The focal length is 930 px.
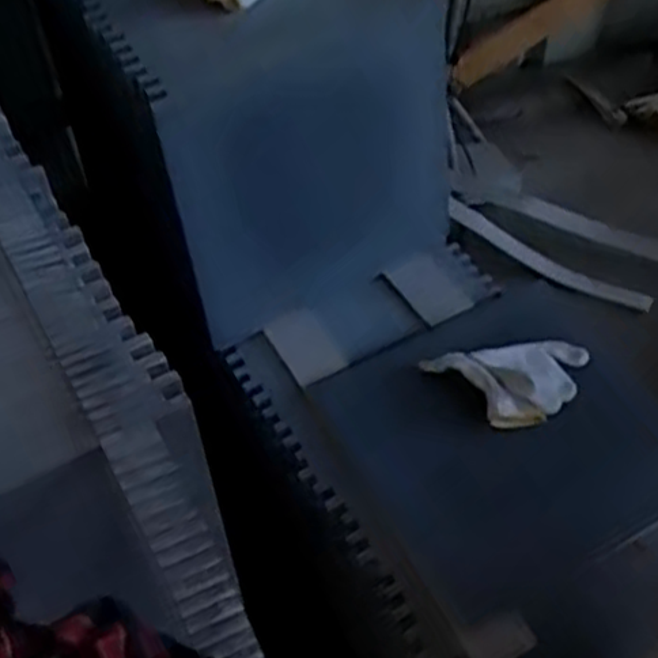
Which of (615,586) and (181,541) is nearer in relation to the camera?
(181,541)

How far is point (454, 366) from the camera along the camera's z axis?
0.94 metres

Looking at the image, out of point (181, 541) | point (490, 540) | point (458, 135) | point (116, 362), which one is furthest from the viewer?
point (458, 135)

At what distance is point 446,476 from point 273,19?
0.47 meters

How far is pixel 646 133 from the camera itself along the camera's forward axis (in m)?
1.90

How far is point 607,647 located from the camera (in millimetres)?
963

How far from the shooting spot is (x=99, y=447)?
60.6cm

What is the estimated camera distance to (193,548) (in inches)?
23.02

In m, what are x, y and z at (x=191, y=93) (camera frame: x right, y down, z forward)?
(-0.128, -0.220, 0.863)

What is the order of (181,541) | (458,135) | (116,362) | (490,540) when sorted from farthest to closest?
(458,135) → (490,540) → (116,362) → (181,541)

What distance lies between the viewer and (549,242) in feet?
5.70

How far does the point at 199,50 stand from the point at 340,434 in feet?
1.31

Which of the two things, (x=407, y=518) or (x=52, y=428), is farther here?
(x=407, y=518)

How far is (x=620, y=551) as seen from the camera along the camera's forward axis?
840mm

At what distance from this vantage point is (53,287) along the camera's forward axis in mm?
696

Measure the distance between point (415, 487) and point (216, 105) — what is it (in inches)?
16.27

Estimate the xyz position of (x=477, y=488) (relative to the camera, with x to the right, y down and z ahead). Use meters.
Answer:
(0.140, 0.150, 0.883)

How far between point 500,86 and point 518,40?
0.15 meters

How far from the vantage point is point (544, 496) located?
2.899 ft

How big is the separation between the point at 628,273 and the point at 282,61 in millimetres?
1020

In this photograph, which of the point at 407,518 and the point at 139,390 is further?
the point at 407,518

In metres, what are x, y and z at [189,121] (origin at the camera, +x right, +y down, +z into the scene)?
(-0.132, -0.197, 0.881)

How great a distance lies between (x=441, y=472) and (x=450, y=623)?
0.14 metres
